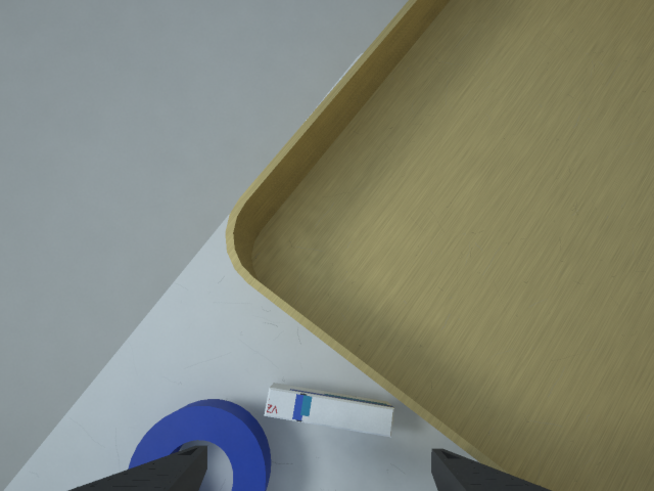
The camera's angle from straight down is 13 deg.
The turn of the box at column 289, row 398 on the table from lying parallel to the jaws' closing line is 8 deg.
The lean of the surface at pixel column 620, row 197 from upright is 90 deg.
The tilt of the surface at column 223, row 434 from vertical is 90 deg.
